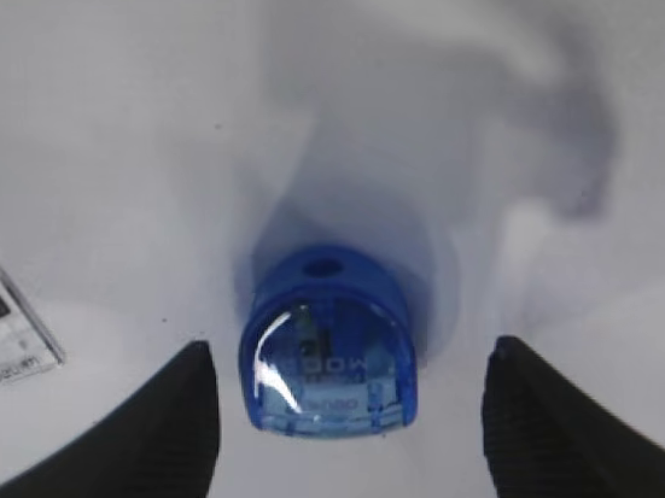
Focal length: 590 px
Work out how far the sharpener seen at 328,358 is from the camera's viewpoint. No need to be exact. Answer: 12 centimeters
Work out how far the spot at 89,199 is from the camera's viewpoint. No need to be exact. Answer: 13 centimeters
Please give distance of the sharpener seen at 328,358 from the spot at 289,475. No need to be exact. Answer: 5 centimeters
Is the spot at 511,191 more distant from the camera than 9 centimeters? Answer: Yes
